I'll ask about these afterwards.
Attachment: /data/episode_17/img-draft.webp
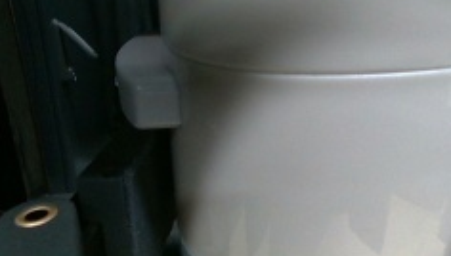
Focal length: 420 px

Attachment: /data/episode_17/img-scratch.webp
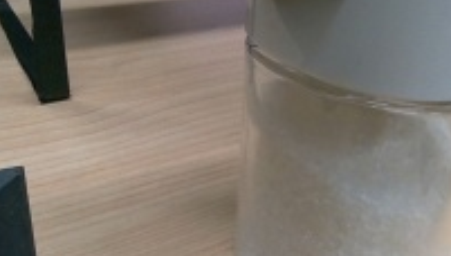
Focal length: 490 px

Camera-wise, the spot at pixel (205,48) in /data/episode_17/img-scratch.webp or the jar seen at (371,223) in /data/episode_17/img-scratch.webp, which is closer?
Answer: The jar seen at (371,223) in /data/episode_17/img-scratch.webp.
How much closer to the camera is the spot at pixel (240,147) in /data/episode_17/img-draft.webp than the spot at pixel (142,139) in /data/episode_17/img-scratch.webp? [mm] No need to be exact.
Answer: 190mm.
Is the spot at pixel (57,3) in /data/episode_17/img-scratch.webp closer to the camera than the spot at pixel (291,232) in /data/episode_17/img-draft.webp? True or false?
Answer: False.
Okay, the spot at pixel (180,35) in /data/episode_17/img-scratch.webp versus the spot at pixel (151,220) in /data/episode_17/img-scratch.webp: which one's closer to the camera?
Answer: The spot at pixel (151,220) in /data/episode_17/img-scratch.webp.
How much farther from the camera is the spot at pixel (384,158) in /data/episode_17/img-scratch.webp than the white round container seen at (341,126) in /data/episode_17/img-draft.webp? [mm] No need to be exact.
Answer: 60mm.
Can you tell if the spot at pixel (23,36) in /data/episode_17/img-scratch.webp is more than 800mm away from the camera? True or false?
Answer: False.
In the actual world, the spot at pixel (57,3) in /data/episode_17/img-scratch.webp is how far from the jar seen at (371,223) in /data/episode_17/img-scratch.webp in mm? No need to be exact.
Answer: About 211mm.
